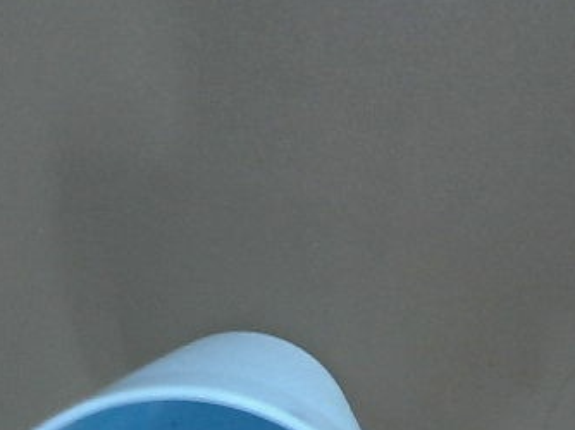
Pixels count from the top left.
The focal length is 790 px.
> Checking: how far is the spot at pixel (104,221) from the spot at pixel (568,212)? In centimeters, please. Tell me briefly.
About 12.2cm, straight-line.
> Is distance camera to the spot at pixel (513,71) smaller than 50cm? Return a boolean.
True
> Does the spot at pixel (74,35) sit beyond the 30cm mark from the camera? Return a boolean.
False
> i need the depth for the spot at pixel (207,238)
In centimeters, please. Answer in a sentence.
I'd estimate 21.2cm.
